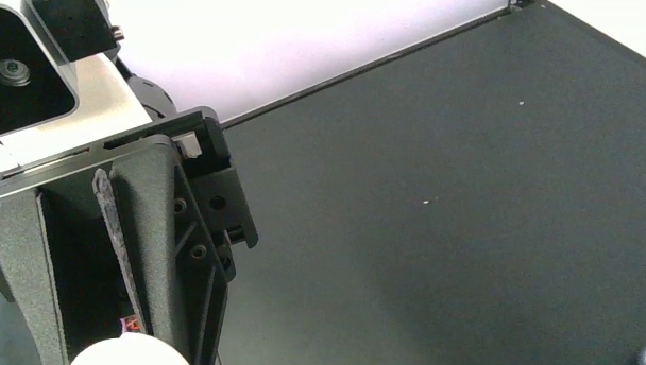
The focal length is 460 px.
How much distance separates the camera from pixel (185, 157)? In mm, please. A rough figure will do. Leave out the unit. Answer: 169
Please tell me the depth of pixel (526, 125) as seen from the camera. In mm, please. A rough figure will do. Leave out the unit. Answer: 664
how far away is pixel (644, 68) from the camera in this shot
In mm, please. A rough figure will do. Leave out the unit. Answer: 709
